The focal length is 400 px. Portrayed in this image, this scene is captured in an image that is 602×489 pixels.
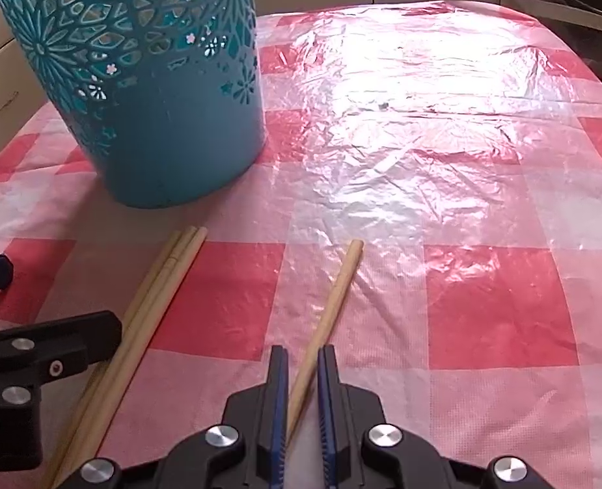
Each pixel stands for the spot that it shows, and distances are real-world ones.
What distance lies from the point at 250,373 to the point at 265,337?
15 millimetres

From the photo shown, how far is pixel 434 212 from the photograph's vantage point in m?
0.167

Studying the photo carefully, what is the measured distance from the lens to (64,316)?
0.156 m

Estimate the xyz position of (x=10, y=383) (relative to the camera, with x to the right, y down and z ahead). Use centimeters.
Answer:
(-7.0, 3.2, 7.3)

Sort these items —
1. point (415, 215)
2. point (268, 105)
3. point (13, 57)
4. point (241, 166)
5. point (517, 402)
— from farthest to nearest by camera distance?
point (13, 57), point (268, 105), point (241, 166), point (415, 215), point (517, 402)

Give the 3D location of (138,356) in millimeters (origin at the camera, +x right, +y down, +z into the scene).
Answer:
(-61, 42, 138)

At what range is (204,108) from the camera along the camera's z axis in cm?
16.3

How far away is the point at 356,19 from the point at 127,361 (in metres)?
0.344

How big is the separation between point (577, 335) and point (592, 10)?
970 millimetres

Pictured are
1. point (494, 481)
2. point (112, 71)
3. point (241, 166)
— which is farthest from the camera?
point (241, 166)

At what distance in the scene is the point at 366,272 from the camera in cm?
15.1

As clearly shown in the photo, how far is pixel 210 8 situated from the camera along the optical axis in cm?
13.4

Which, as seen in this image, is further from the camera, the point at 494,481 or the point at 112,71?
the point at 112,71

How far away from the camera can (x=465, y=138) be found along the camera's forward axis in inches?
7.81

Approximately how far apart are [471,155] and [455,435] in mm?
140

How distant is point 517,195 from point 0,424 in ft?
0.680

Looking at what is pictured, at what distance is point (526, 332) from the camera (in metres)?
0.123

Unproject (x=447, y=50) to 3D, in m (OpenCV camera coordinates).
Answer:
(0.114, -0.153, 0.273)

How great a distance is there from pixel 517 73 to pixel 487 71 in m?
0.024

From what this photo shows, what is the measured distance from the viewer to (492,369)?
11.7 centimetres

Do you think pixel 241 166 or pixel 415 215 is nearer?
pixel 415 215

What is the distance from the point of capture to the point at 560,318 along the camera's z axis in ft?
0.405

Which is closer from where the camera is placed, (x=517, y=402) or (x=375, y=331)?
(x=517, y=402)
